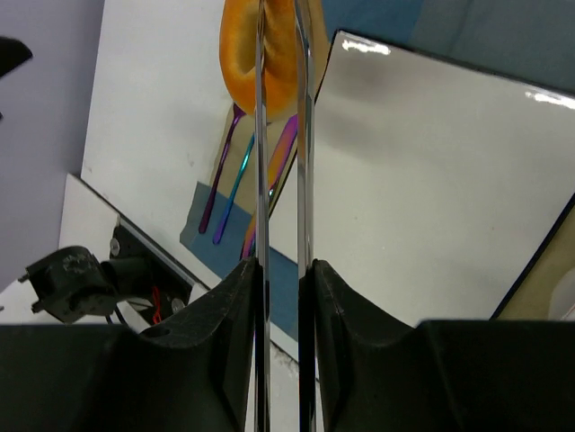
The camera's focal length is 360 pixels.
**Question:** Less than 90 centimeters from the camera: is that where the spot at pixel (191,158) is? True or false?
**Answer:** True

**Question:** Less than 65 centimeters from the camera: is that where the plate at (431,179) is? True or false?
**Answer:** True

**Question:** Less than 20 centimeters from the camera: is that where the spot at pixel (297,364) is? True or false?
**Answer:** False

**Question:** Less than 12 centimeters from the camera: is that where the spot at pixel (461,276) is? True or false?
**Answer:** False

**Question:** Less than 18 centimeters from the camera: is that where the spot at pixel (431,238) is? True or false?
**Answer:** False

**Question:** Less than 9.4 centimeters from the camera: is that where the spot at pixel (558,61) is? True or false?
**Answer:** False

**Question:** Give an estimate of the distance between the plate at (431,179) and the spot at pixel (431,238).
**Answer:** 4.7 centimeters

